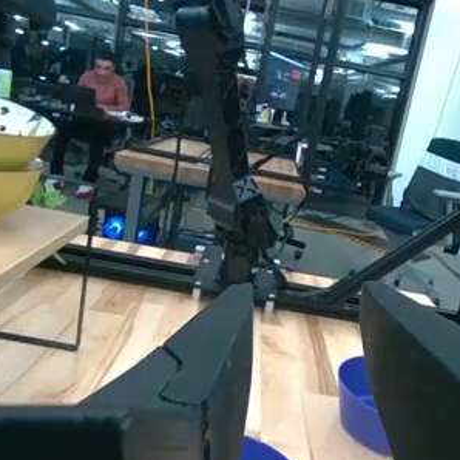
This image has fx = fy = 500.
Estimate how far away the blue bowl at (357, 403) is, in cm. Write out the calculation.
Physical span ≈ 9.2 cm
Edge pixels: (344, 362), (369, 448)
Apparent span = sqrt((369 - 344)^2 + (448 - 362)^2) = 90 px
Depth = focal length * physical span / apparent span = 500 * 9.2 / 90 = 51.1 cm
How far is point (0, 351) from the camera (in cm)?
52.2
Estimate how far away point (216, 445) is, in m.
0.066
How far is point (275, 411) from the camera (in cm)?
50.6
